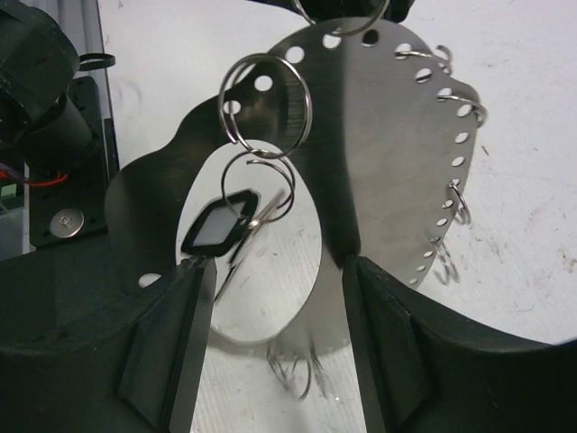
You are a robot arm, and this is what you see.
> Pixel (323, 152) or pixel (56, 179), farther from camera? Reply in plain English.
Seen from the camera, of pixel (323, 152) and pixel (56, 179) the further one is pixel (56, 179).
> Of pixel (403, 364) and pixel (525, 160), which sits deeper in the scene? Reply in plain English.
Out of pixel (403, 364) and pixel (525, 160), the one further from the camera is pixel (525, 160).
> please estimate depth for pixel (234, 412)
(Unit: millimeters) Reply in plain English.
Judging by eye, pixel (234, 412) is 275 millimetres from the camera.
> Pixel (566, 225) or pixel (150, 382): which one is nearer the camera? Reply in plain English.
Depth-wise, of pixel (566, 225) and pixel (150, 382), the nearer is pixel (150, 382).
